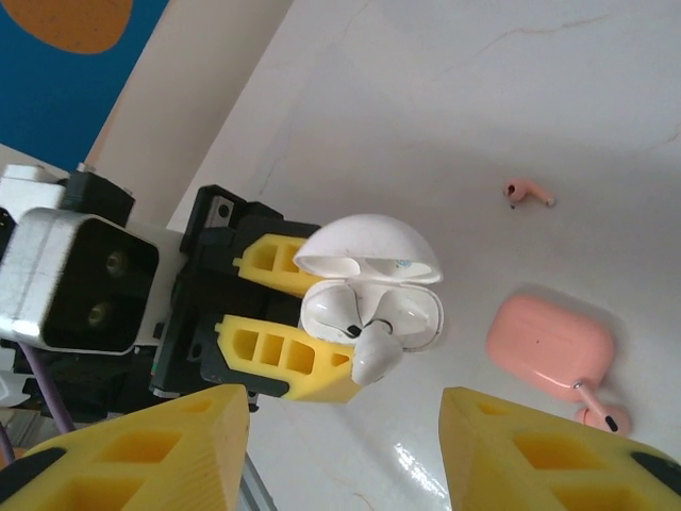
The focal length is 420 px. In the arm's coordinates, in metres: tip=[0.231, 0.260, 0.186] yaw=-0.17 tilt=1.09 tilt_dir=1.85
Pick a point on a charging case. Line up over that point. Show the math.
Charging case: pixel (375, 254)
Spot straight below the gripper: (561, 437)
Offset right in the image ~ 0.002 m
Offset up in the image ~ 0.041 m
Image right, in the arm's axes = (cos(yaw), sin(yaw)) = (cos(-0.17), sin(-0.17)) = (0.986, -0.169)
Image up, in the arm's axes = (-sin(yaw), cos(yaw)) = (0.169, 0.986)
Move = offset right * image right + offset up * image up = 0.002 * (0.986, -0.169) + 0.041 * (0.169, 0.986) = (0.009, 0.040) m
Target = tip + move = (0.231, 0.260) + (0.009, 0.040) = (0.240, 0.300) m
Length of the move = sqrt(0.009**2 + 0.040**2) = 0.041 m
Lined up before the move (within 0.02 m)? 0.041 >= 0.02, so no
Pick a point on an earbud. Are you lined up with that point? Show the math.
Earbud: pixel (516, 188)
Spot straight below the gripper: (561, 437)
Offset right in the image ~ 0.010 m (as if seen from straight overhead; perspective puts the point's pixel left of the landing spot)
Offset up in the image ~ 0.139 m
Image right, in the arm's axes = (cos(yaw), sin(yaw)) = (cos(-0.17), sin(-0.17)) = (0.986, -0.169)
Image up, in the arm's axes = (-sin(yaw), cos(yaw)) = (0.169, 0.986)
Move = offset right * image right + offset up * image up = 0.010 * (0.986, -0.169) + 0.139 * (0.169, 0.986) = (0.033, 0.135) m
Target = tip + move = (0.231, 0.260) + (0.033, 0.135) = (0.264, 0.395) m
Length of the move = sqrt(0.033**2 + 0.135**2) = 0.139 m
Lined up (within 0.02 m)? 0.139 >= 0.02, so no
